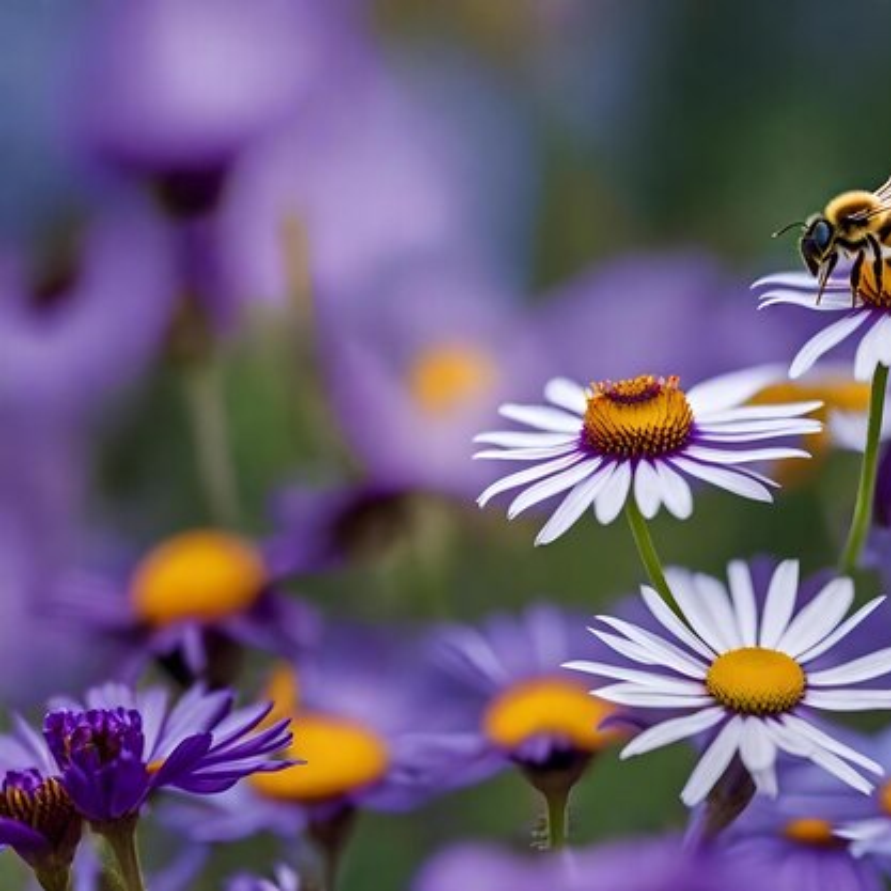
What depth would a depth sensor at the camera report for the white daisy flower @ <748, 676>, in mm? Just the number.
Answer:
292
In this picture, how far from the camera is the bee, in mm? Just the number.
Answer:
325
Determine the distance from the white daisy flower @ <748, 676> to the bee @ <885, 219>. Give it in mm. Just the number.
Answer:
54
